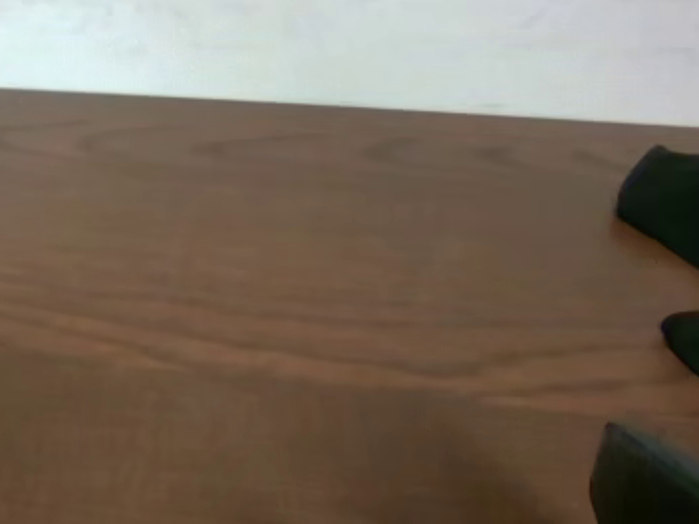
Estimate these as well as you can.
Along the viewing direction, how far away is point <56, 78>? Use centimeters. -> Its depth is about 58.7 cm.
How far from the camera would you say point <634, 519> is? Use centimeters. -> It's roughly 8.9 cm from the lens.
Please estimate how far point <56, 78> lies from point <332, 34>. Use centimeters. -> Close to 27.0 cm.
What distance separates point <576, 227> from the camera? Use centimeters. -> 45.3 cm or so.
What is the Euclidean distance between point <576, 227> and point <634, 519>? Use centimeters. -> approx 38.6 cm
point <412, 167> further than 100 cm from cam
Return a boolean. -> False
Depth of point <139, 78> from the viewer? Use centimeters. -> About 58.3 cm.
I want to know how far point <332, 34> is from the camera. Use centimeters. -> About 55.3 cm from the camera.
